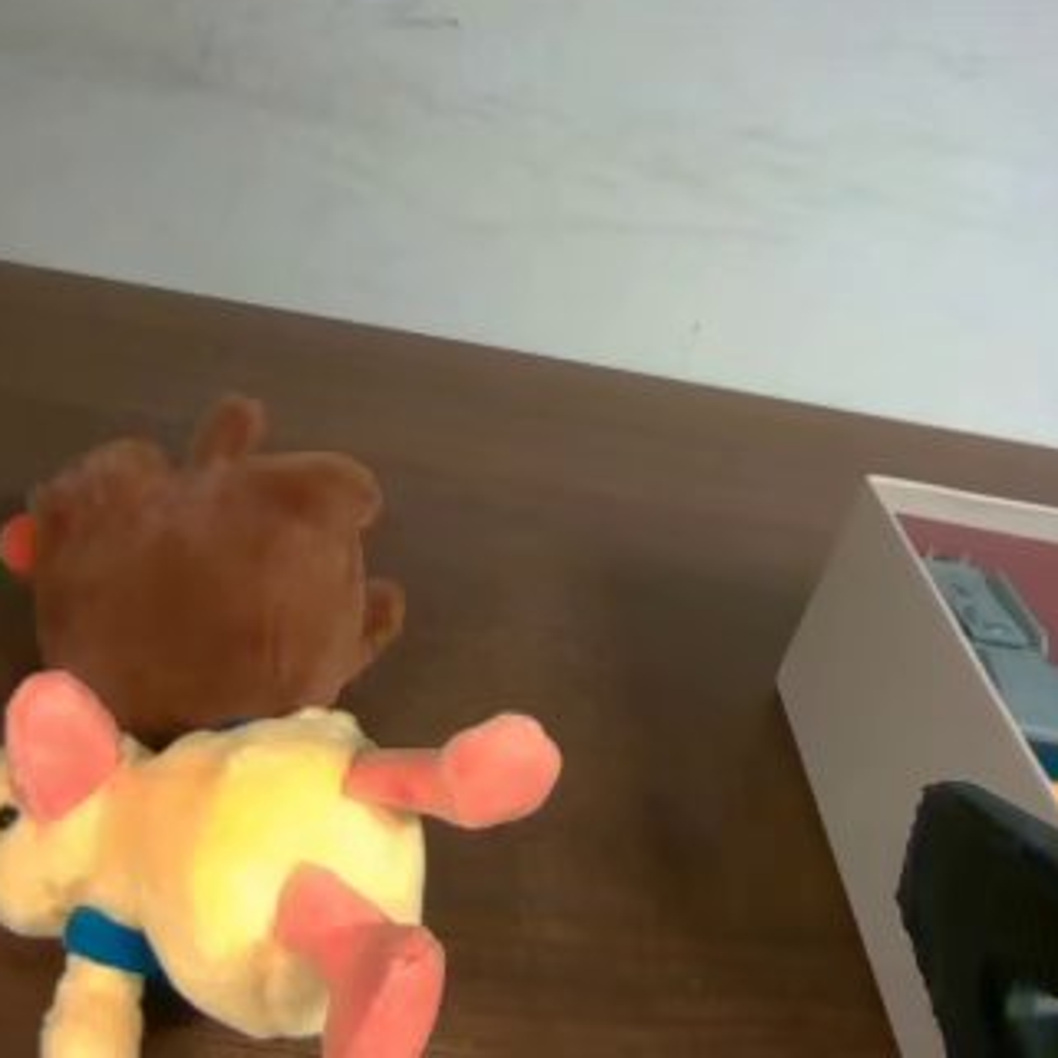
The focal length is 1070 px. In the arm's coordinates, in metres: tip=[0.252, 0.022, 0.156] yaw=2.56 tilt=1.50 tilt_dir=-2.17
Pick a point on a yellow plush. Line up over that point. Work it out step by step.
Yellow plush: pixel (219, 861)
Spot straight below the gripper: below the image
Offset right in the image ≈ -0.020 m
Offset up in the image ≈ 0.083 m
Image right, in the arm's axes = (cos(yaw), sin(yaw)) = (cos(2.56), sin(2.56)) = (-0.836, 0.549)
Image up, in the arm's axes = (-sin(yaw), cos(yaw)) = (-0.549, -0.836)
Move = offset right × image right + offset up × image up = -0.020 × (-0.836, 0.549) + 0.083 × (-0.549, -0.836) = (-0.029, -0.080) m
Goal = tip + move = (0.252, 0.022) + (-0.029, -0.080) = (0.223, -0.058) m
Distance to move = √((-0.029)² + (-0.080)²) = 0.085 m
Lined up already (within 0.02 m)? 0.085 ≥ 0.02, so no
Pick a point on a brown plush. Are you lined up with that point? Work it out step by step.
Brown plush: pixel (212, 611)
Spot straight below the gripper: below the image
Offset right in the image ≈ -0.034 m
Offset up in the image ≈ 0.164 m
Image right, in the arm's axes = (cos(yaw), sin(yaw)) = (cos(2.56), sin(2.56)) = (-0.836, 0.549)
Image up, in the arm's axes = (-sin(yaw), cos(yaw)) = (-0.549, -0.836)
Move = offset right × image right + offset up × image up = -0.034 × (-0.836, 0.549) + 0.164 × (-0.549, -0.836) = (-0.062, -0.156) m
Goal = tip + move = (0.252, 0.022) + (-0.062, -0.156) = (0.190, -0.134) m
Distance to move = √((-0.062)² + (-0.156)²) = 0.168 m
Lined up (within 0.02 m)? 0.168 ≥ 0.02, so no
